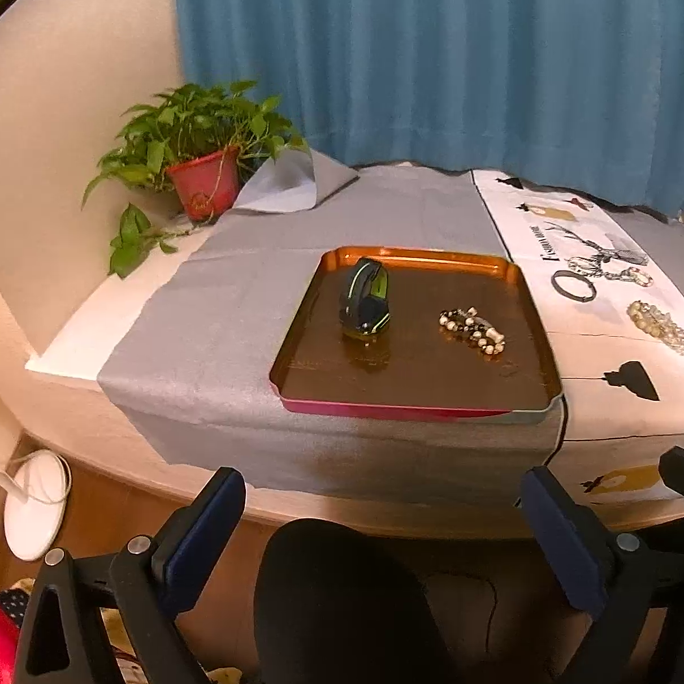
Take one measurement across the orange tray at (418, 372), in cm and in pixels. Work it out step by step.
Actual span ≈ 26.4 cm
Edges: (289, 328), (548, 342)
Span in the image = √((548 − 289)² + (342 − 328)²) = 259 px
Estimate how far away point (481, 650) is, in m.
0.52
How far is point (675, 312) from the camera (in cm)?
37.7
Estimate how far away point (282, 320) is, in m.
0.37
